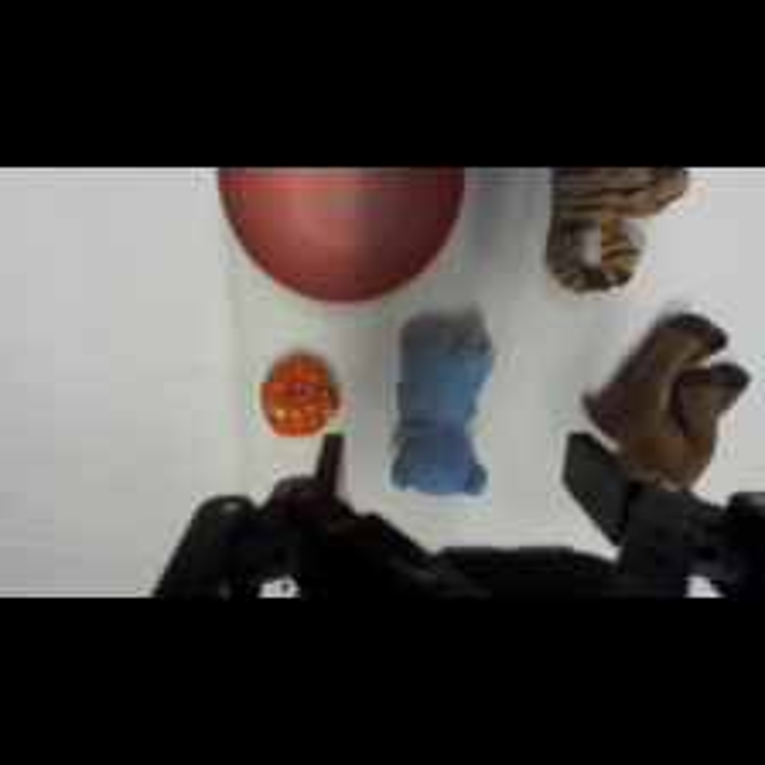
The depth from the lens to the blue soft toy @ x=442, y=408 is 35 cm.
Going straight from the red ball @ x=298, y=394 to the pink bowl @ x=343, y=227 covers 15 cm.
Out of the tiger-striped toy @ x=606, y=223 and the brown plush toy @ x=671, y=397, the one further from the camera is the brown plush toy.
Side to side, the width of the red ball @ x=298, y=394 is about 6 cm.
